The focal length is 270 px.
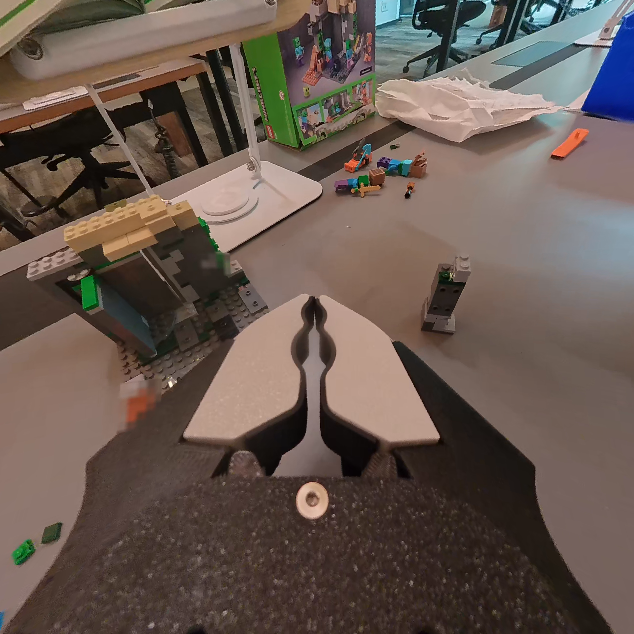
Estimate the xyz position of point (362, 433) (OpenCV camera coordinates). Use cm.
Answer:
(1.1, 2.8, 6.5)

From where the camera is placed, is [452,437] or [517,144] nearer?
[452,437]

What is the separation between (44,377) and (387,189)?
40.9 centimetres

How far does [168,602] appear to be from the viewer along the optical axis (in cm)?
3.8

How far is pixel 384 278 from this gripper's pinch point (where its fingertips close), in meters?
0.132

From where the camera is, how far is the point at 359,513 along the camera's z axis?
0.047 meters

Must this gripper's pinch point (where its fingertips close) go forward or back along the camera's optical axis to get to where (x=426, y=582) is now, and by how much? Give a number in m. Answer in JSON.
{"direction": "back", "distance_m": 0.104}

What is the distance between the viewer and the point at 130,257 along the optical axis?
197 mm

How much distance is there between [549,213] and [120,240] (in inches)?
15.71

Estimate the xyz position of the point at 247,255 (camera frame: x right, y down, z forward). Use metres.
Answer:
(-0.077, -0.069, 0.296)

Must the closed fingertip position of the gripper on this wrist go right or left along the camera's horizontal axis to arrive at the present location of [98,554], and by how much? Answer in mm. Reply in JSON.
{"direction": "left", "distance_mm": 33}

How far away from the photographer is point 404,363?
8.6cm

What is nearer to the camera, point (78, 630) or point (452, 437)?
point (78, 630)

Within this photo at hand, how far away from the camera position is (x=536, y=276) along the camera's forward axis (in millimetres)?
236

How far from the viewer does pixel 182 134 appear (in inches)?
83.86

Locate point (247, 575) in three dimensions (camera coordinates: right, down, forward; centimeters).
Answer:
(-1.1, 3.9, 4.0)

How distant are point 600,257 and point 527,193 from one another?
111 millimetres

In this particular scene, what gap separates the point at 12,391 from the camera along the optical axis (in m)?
0.221

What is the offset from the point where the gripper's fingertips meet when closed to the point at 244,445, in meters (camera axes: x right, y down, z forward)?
(-0.016, 0.039, -0.081)

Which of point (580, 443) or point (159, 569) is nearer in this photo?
point (159, 569)

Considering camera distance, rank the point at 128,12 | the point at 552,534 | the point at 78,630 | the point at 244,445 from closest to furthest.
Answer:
the point at 78,630
the point at 244,445
the point at 552,534
the point at 128,12

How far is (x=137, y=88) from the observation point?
1.089 metres

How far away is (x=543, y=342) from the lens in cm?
19.8

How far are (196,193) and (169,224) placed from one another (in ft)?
0.810

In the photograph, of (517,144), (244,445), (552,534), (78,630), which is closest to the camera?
(78,630)

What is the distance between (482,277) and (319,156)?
0.320 metres

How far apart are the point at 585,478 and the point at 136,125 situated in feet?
13.125
